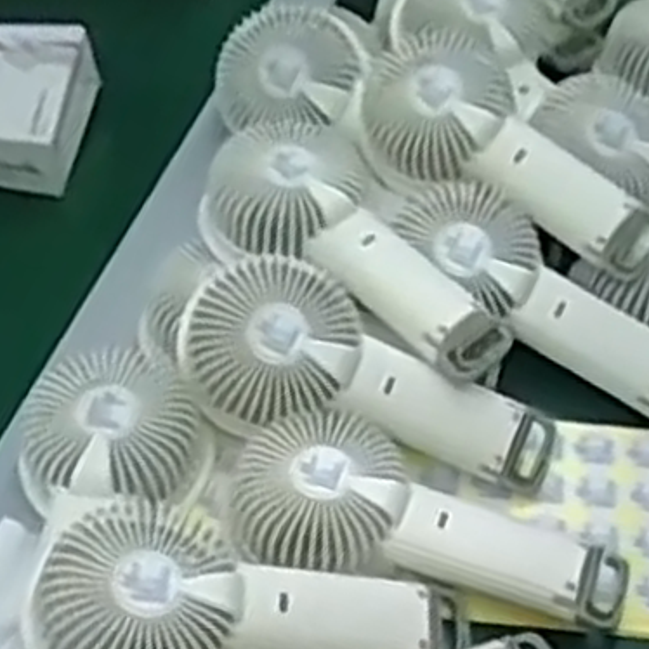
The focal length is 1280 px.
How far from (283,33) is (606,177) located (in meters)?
0.20

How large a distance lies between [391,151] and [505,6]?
13.0 centimetres

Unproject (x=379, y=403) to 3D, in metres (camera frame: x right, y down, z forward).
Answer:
(0.025, 0.037, 0.590)

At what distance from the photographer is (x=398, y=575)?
21.95 inches

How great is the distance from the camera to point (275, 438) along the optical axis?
597 mm

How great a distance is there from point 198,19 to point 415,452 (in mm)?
569

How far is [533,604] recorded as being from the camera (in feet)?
1.80

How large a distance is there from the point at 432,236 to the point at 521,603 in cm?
18.8

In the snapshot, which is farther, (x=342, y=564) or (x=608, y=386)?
(x=608, y=386)

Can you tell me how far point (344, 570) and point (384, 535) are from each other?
24mm

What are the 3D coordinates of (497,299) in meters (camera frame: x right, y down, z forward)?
(0.086, -0.012, 0.635)

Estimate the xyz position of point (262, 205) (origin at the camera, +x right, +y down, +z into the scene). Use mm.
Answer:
(-30, -58, 633)

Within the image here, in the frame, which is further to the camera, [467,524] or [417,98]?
[417,98]

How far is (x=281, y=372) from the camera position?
1.921 ft

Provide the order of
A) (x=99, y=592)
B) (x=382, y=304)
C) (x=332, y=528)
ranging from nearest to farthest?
(x=99, y=592) < (x=332, y=528) < (x=382, y=304)

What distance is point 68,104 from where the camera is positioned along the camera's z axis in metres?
0.74

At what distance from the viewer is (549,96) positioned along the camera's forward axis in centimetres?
69.7

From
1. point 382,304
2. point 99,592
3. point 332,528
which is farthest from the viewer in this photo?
point 382,304

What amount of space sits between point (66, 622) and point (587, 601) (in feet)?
0.71

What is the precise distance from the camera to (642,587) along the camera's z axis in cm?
56.9

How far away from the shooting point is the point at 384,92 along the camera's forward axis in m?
0.67

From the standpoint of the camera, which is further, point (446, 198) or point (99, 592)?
point (446, 198)

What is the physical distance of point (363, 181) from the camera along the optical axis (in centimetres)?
67.7
